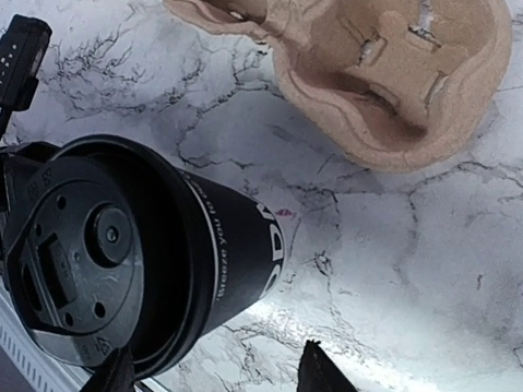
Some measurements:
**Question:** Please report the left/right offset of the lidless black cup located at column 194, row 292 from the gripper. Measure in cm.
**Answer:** It comes to 0.6 centimetres to the left.

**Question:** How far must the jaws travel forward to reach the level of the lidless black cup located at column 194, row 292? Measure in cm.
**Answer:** 1.8 centimetres in the pointing direction.

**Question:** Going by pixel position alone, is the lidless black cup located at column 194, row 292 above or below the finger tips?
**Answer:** In the photo, the lidless black cup located at column 194, row 292 is above the finger tips.

